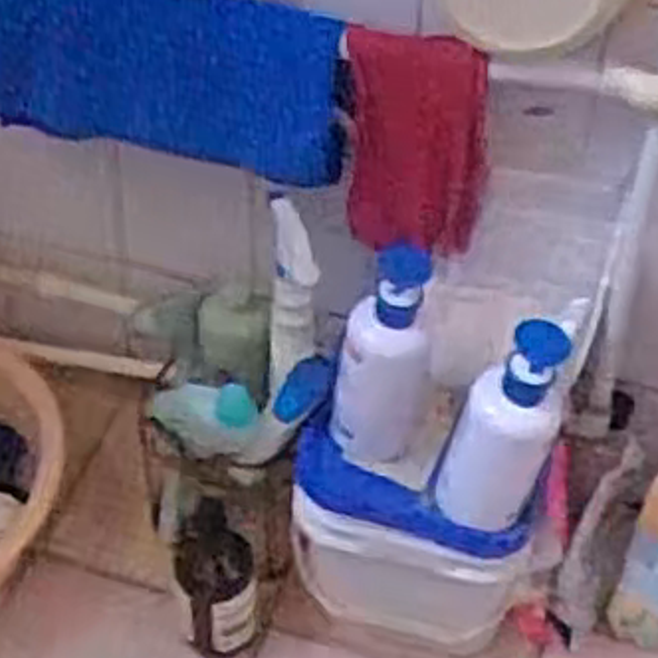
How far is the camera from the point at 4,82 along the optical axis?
1.121 meters

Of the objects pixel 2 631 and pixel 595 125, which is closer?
pixel 595 125

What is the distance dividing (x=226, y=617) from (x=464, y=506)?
24.9 centimetres

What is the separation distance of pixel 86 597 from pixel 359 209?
468 mm

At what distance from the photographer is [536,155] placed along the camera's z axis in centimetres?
105.4

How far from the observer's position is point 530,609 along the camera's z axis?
1223 millimetres

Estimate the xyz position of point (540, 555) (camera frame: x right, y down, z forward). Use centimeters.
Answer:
(19.3, 20.6, 119.6)

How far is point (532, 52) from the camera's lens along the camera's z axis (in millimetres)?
960

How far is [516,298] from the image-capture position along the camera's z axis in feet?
3.801

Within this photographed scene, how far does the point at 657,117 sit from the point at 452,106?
6.41 inches

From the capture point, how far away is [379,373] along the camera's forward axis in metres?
1.018

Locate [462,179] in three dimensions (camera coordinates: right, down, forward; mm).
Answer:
(117, -131, 1093)

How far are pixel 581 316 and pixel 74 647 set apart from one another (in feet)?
1.864

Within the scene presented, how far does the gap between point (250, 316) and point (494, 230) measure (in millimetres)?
240

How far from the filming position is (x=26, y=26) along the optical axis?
1.087 metres

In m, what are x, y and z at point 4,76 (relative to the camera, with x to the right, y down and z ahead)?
(-0.298, -0.231, 1.116)

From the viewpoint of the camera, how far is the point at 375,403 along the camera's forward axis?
41.00 inches

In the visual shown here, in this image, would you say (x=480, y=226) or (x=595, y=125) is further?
(x=480, y=226)

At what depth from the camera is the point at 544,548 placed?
3.871 ft

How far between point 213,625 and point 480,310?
14.68 inches

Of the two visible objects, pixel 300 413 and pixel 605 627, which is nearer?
pixel 300 413
